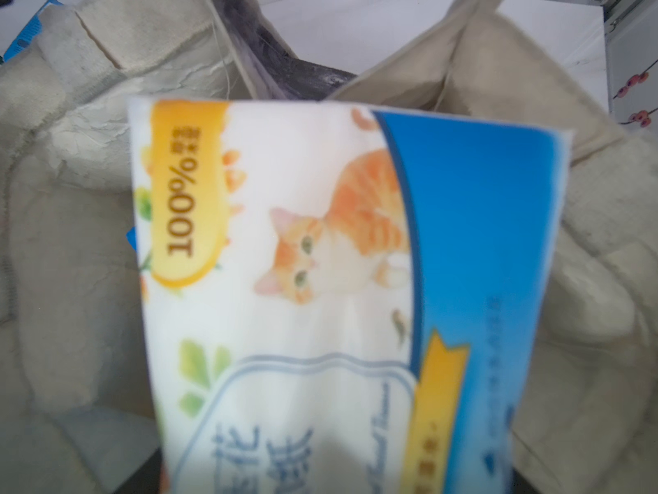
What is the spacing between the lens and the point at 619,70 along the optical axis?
0.42m

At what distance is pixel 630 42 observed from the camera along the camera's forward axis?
405 millimetres

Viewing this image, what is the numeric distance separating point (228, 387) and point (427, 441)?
41 mm

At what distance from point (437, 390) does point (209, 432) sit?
0.04 metres

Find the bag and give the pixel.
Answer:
[46,235]

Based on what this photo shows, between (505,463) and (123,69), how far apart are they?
176 millimetres

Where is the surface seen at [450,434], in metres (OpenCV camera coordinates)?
(0.024, 0.035, 0.057)

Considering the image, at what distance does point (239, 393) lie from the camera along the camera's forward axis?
54mm

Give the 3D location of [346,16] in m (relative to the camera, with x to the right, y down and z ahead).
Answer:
(0.025, -0.308, 0.385)

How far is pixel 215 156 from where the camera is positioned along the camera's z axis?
0.05 m

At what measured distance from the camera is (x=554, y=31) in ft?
1.27

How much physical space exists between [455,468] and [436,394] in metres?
0.01

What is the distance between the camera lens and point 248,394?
0.05m

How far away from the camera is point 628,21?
40.5cm

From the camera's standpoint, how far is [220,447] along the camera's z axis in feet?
0.18
